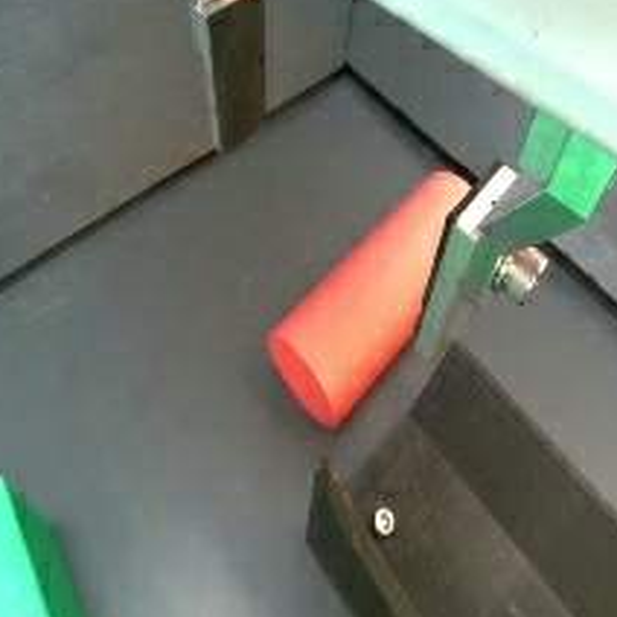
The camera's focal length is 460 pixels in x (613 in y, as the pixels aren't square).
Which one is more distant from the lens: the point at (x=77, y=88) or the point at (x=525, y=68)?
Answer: The point at (x=77, y=88)
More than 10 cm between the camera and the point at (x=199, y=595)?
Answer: Yes
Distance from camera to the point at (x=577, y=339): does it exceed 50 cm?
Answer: No
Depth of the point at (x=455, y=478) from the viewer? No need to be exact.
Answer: Approx. 24 cm
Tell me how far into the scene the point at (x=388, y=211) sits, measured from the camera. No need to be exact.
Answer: Approx. 33 cm
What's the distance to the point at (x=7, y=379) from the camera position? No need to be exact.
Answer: Approx. 25 cm
